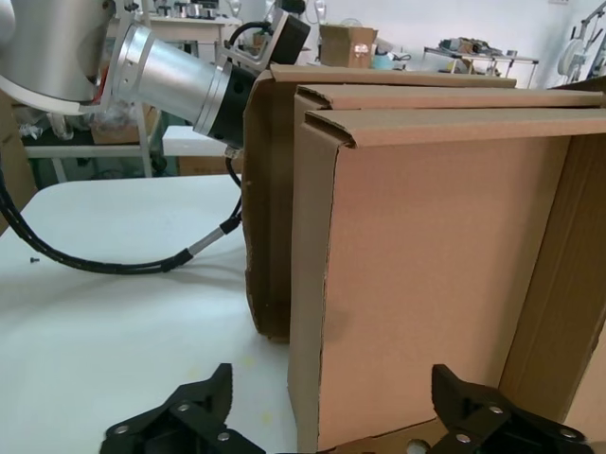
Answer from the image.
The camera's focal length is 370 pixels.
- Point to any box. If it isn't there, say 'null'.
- (435, 255)
